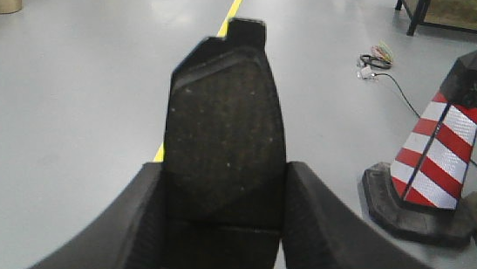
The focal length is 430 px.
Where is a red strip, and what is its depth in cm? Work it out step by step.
Position in the image: (432, 172)
Endpoints: (422, 163), (460, 192)
Span in the image = √((460 − 422)² + (192 − 163)²) = 48 px
Physical span ≈ 17.4 cm
Distance from the camera = focal length × physical span ÷ span in the image = 430 × 17.4 ÷ 48 = 155.9 cm
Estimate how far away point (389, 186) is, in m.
1.662
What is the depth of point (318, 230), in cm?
8.7
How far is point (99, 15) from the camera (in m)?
3.044
